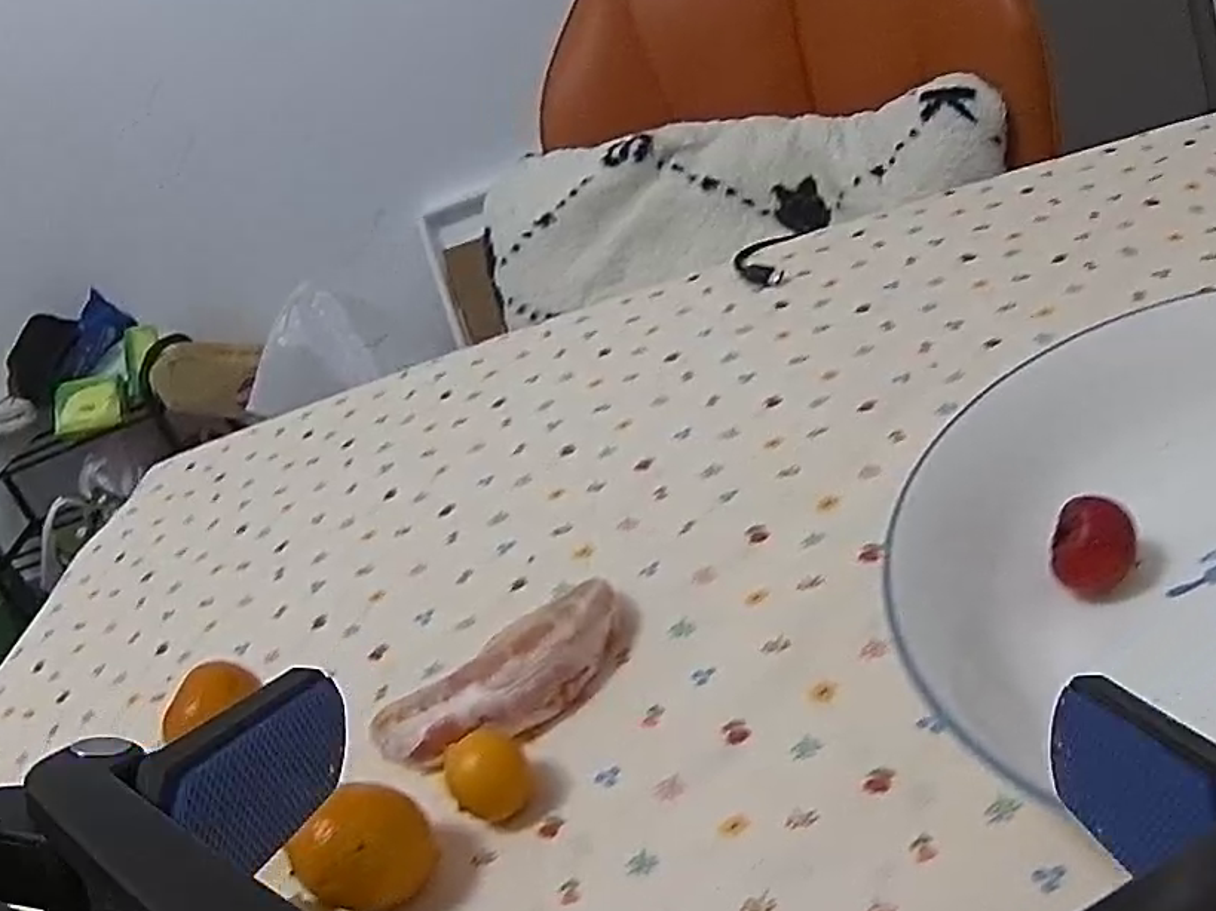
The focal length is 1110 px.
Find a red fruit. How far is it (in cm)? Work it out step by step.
Pixel: (1093, 549)
Endpoints: (1094, 496), (1094, 597)
Size in the image = 597 − 496 = 101 px
Physical size ≈ 2.6 cm
Depth = focal length × physical size / size in the image = 1110 × 2.6 / 101 = 28.6 cm
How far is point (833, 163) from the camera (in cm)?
86.5
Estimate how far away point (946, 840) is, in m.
0.233
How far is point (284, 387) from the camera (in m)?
1.653
